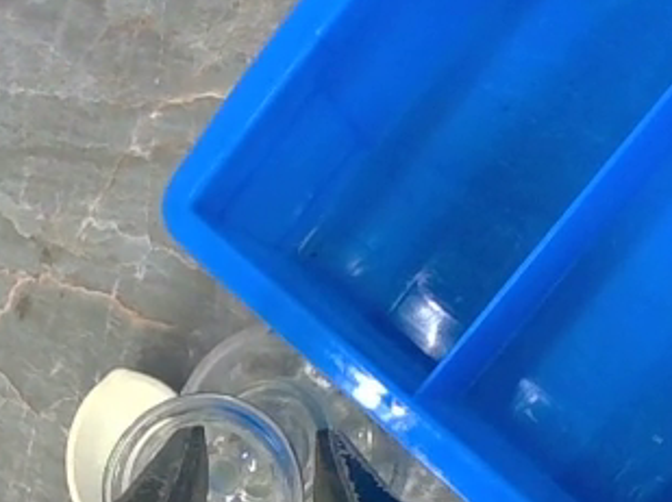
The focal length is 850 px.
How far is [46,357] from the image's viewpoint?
1.142ft

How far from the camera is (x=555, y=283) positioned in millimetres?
282

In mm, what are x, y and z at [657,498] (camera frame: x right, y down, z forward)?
(100, 77, 265)

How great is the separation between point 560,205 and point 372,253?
65mm

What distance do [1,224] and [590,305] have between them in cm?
24.7

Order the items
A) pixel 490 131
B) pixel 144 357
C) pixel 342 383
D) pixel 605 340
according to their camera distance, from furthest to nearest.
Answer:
1. pixel 144 357
2. pixel 490 131
3. pixel 605 340
4. pixel 342 383

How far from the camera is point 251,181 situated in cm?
26.2

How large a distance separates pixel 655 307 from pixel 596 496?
0.063 metres

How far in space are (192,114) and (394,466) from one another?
0.528ft

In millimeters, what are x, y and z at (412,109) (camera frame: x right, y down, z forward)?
(26, -50, 310)

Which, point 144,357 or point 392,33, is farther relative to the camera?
point 144,357

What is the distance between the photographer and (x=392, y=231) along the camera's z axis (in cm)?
30.7

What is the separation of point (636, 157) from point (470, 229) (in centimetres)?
6.5

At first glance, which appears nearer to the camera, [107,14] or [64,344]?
[64,344]

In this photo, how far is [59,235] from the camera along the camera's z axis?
0.356m

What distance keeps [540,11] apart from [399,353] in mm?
128

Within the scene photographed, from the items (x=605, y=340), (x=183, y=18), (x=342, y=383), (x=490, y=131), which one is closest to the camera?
(x=342, y=383)

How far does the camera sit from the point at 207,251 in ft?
0.785

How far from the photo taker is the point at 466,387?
283mm

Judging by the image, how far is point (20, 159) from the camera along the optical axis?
0.370m

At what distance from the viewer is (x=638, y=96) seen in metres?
0.291

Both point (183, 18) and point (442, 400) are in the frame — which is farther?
point (183, 18)

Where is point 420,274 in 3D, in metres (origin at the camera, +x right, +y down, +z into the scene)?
(0.029, 0.009, 0.302)
